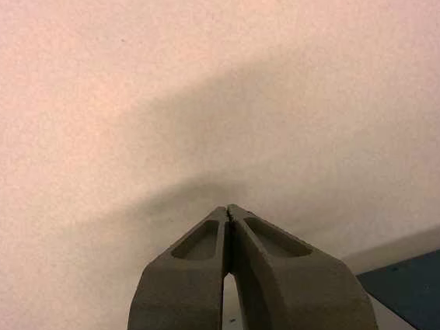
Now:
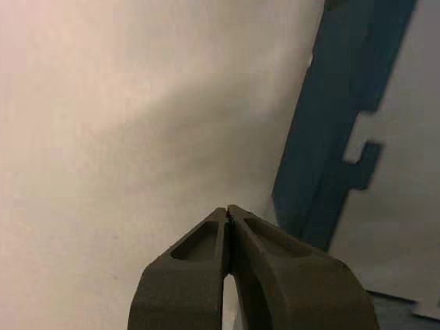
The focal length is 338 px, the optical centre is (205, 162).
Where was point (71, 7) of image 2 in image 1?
[37, 146]
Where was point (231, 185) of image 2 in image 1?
hidden
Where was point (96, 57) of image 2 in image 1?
[50, 189]
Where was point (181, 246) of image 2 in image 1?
on the gripper
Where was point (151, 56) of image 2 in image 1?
[99, 195]
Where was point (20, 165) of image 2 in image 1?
out of view
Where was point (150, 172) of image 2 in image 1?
[78, 301]
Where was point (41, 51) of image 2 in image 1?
[1, 178]
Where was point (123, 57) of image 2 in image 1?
[74, 192]
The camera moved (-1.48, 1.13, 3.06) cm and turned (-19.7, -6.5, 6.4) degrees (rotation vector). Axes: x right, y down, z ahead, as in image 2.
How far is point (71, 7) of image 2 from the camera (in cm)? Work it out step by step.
Match in image 1: (37, 146)
Lens distortion: small
Without the rotation = (37, 146) rotated by (19.7, 6.5, -6.4) degrees = (66, 45)
Parallax in y = 45 − 7 = 38 px
Pixels from centre = 45 − 162 = -117 px
Depth = (focal length × move down − pixels from centre × move ahead) ÷ parallax = (338 × 1.13 − (-117) × 3.06) ÷ 38 = (381.94 − (-358.02)) ÷ 38 = 739.96 ÷ 38 = 19.5 cm
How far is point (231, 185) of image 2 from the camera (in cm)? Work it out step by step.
Match in image 1: hidden, so can't triangulate
Estimated depth ≈ 21.0 cm
